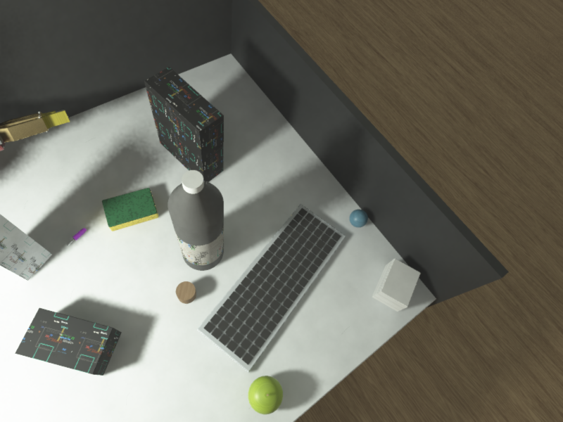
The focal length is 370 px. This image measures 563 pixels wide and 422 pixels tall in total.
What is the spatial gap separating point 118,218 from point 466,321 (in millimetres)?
1418

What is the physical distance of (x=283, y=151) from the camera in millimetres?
948

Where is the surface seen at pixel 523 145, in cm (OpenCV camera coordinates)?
(130.6, -35.1, 201.3)

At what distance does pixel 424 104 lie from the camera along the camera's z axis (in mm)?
2041

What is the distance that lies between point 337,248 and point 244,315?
0.832 feet

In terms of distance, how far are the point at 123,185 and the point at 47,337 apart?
0.35 metres

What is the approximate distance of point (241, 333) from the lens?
2.407ft

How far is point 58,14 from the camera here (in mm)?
701

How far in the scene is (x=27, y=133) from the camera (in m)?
0.71

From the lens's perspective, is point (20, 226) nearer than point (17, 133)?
No

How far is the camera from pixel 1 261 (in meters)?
0.64

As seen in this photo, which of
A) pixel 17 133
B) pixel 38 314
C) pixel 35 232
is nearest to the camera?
pixel 38 314

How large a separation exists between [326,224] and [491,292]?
3.779 feet

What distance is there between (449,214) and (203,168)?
1.648 ft

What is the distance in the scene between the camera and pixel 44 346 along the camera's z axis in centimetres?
63.4

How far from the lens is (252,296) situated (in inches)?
30.22

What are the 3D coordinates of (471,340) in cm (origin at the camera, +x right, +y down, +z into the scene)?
(77.2, 52.4, 151.7)

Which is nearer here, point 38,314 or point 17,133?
point 38,314

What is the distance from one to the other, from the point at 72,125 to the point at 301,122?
55.3 cm

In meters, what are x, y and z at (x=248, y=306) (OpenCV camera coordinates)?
(-0.068, 0.193, 0.755)

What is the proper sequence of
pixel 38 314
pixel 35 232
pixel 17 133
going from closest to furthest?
pixel 38 314 → pixel 17 133 → pixel 35 232

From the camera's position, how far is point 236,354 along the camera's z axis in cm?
71.3
